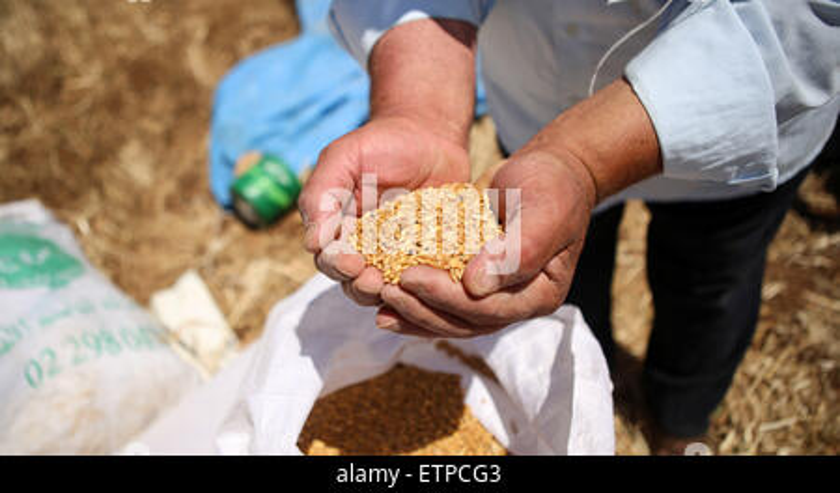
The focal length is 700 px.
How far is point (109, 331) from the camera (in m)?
0.661
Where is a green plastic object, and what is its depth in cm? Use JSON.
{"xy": [266, 191], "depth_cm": 92.3}
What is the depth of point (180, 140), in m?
1.065
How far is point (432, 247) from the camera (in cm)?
47.3
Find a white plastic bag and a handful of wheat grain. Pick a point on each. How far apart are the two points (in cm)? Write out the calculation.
White plastic bag: pixel (359, 350), depth ≈ 59.4 cm
Handful of wheat grain: pixel (426, 230), depth ≈ 48.1 cm
Difference across the image ≈ 11.3 cm
Depth difference = 59.4 - 48.1 = 11.3 cm
Distance = √(difference across the image² + depth difference²) = √(11.3² + 11.3²) = 16.0 cm
